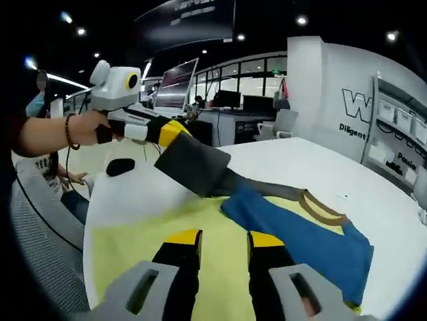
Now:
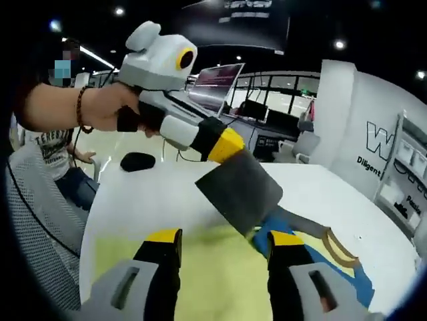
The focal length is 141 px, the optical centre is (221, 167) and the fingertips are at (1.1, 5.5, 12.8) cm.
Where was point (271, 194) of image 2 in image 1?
[213, 159]
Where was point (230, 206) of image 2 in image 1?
[189, 179]
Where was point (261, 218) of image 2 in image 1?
[213, 182]
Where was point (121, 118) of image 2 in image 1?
[98, 133]
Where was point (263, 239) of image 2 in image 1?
[232, 207]
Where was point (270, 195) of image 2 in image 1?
[212, 160]
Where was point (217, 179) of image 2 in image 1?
[171, 160]
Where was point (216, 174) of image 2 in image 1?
[170, 156]
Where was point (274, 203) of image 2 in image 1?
[220, 166]
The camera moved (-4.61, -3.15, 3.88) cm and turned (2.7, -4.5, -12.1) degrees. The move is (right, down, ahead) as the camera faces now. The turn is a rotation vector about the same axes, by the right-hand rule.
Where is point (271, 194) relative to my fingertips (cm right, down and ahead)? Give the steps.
In image 1: (213, 159)
Lens distortion: too large to triangulate
Depth ~ 15.2 cm
Right of the camera ~ 5.7 cm
Down from the camera ~ 3.1 cm
From the fingertips = (right, down, depth) - fingertips = (5.7, 3.1, 15.2) - (1.1, 5.5, 12.8) = (4.6, -2.4, 2.4) cm
Is that point where the fingertips would close? no
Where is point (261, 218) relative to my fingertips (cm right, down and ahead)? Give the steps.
In image 1: (213, 182)
Lens distortion: too large to triangulate
Depth ~ 15.1 cm
Right of the camera ~ 4.6 cm
Down from the camera ~ 5.9 cm
From the fingertips = (right, down, depth) - fingertips = (4.6, 5.9, 15.1) - (1.1, 5.5, 12.8) = (3.5, 0.4, 2.3) cm
Is that point where the fingertips would close? no
